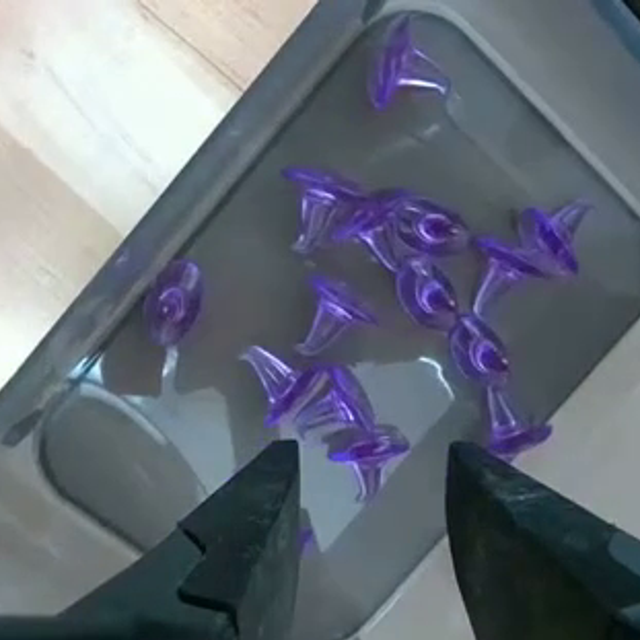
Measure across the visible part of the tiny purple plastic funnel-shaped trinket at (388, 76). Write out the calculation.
Physical size ≈ 1.8 cm
Opposite edges: (369, 89), (425, 54)
Apparent size = √((425 − 369)² + (89 − 54)²) = 66 px
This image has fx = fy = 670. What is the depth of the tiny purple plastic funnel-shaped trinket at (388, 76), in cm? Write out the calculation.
Distance = focal length × physical size / apparent size = 670 × 1.8 / 66 = 18.3 cm
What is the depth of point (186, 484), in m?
0.200
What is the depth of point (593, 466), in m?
0.212
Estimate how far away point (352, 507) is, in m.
0.206
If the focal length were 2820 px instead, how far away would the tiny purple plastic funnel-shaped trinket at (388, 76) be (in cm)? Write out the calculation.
Distance = focal length × physical size / apparent size = 2820 × 1.8 / 66 = 76.9 cm
